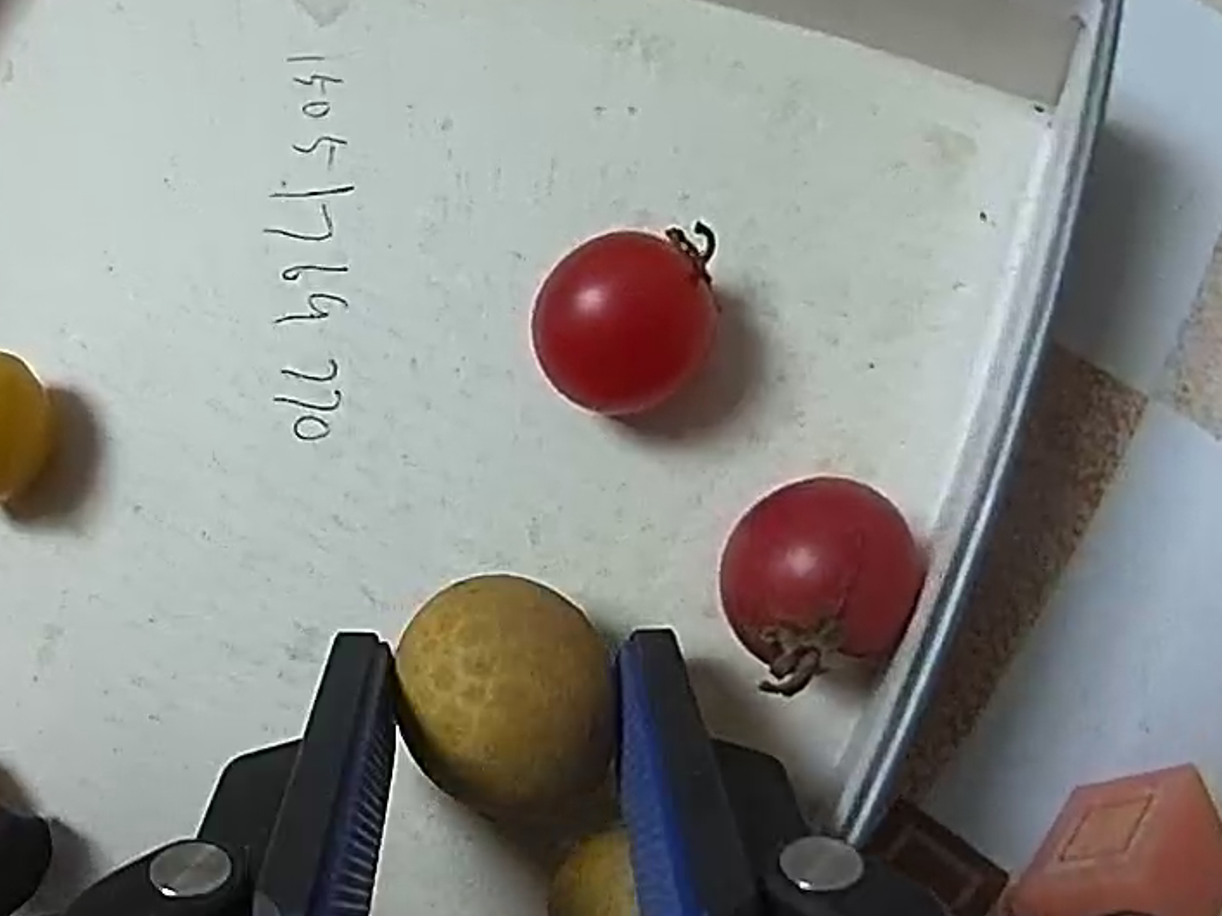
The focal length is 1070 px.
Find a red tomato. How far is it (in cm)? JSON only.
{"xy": [624, 317], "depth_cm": 12.2}
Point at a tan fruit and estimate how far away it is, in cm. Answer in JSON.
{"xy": [500, 659], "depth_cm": 11.2}
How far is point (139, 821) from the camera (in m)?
0.143
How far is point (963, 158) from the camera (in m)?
0.135
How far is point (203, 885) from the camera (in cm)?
7.7
